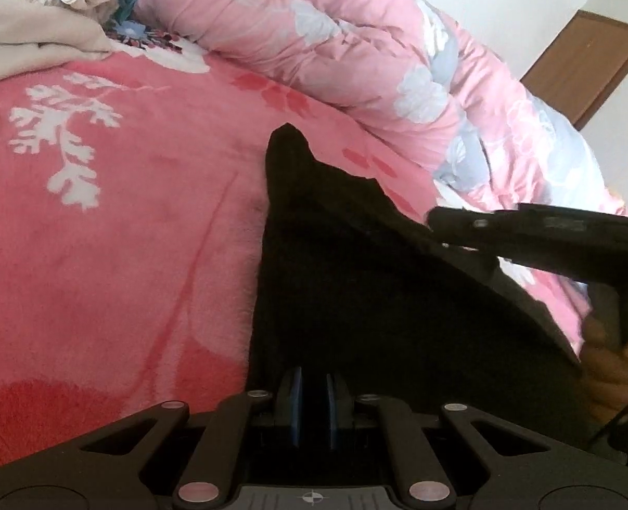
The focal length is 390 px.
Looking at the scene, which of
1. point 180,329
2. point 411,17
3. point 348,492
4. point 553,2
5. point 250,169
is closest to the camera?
point 348,492

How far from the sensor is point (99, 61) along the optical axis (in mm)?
274

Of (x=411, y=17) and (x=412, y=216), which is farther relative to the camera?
(x=411, y=17)

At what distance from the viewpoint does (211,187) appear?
222 millimetres

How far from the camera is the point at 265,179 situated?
269 mm

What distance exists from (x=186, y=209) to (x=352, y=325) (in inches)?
4.03

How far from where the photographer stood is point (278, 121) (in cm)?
40.9

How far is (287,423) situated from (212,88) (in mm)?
371

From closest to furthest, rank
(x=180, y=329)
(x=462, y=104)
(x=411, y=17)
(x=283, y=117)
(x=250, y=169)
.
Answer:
(x=180, y=329) < (x=250, y=169) < (x=283, y=117) < (x=411, y=17) < (x=462, y=104)

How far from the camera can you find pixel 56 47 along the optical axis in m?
0.221

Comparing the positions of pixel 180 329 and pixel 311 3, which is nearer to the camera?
pixel 180 329

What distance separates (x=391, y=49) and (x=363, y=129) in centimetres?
13.8

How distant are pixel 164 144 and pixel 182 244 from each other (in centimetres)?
9.2

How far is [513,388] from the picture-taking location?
190mm

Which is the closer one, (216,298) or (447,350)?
(216,298)

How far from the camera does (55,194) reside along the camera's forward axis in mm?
144

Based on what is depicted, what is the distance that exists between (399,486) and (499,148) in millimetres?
706

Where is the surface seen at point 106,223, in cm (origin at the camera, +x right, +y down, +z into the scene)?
(-9.0, -1.5, 15.2)

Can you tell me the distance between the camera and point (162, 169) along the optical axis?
207 mm

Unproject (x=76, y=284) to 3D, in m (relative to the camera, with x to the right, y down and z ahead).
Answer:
(-0.086, 0.009, 0.123)

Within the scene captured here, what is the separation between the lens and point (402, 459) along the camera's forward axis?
0.221 feet

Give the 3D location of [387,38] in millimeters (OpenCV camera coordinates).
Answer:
(104, -313, 491)

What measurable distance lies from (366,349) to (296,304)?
0.128 ft
